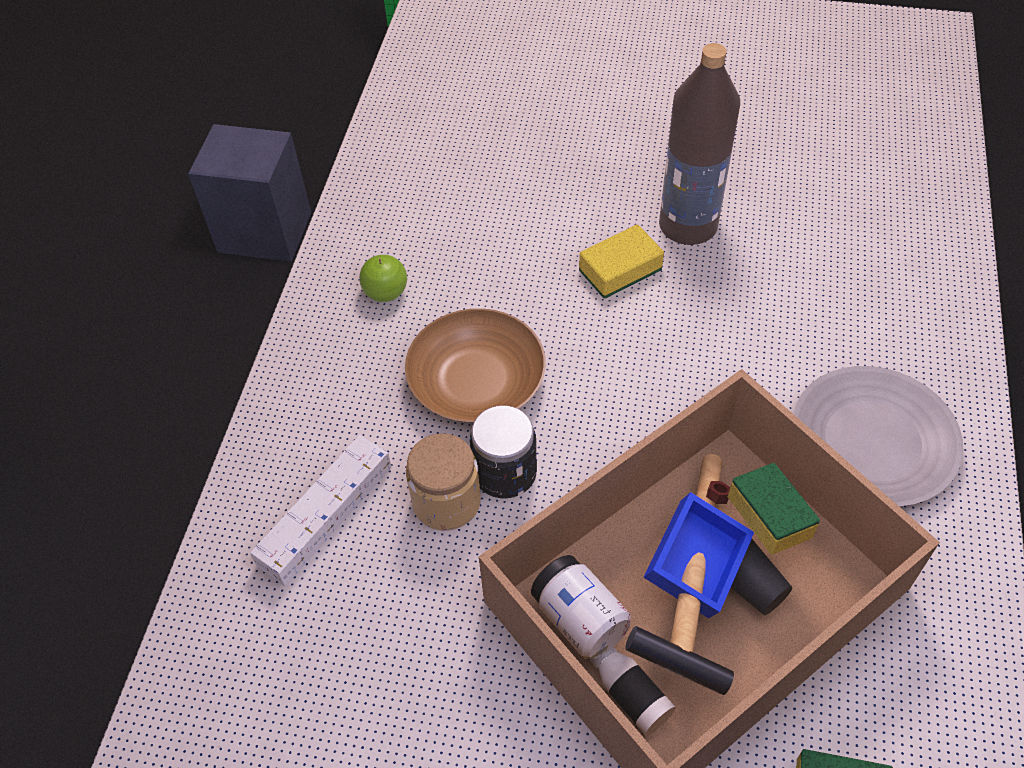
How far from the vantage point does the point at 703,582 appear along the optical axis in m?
1.185

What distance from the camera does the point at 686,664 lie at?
108.9cm

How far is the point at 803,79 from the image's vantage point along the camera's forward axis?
5.875ft

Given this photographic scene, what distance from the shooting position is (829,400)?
140.6 cm

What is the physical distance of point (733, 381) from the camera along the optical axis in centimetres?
129.4

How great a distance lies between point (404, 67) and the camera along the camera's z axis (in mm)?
1839

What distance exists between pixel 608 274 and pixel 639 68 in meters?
0.501

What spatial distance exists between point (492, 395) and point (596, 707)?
0.472m

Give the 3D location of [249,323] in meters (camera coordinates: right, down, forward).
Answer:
(-0.611, -0.141, 2.502)

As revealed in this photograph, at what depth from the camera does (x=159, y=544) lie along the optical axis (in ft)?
7.139

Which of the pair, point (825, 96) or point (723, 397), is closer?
point (723, 397)

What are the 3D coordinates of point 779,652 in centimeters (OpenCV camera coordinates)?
(30.3, 30.4, 121.8)

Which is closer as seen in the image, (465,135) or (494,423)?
(494,423)

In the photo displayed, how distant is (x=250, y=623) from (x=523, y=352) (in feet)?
1.634

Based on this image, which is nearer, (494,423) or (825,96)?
(494,423)

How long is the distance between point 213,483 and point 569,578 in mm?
496

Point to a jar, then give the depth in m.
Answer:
(443, 482), 1.248 m

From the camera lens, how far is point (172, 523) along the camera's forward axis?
2203 mm

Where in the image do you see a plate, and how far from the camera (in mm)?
(886,429), 1385 mm
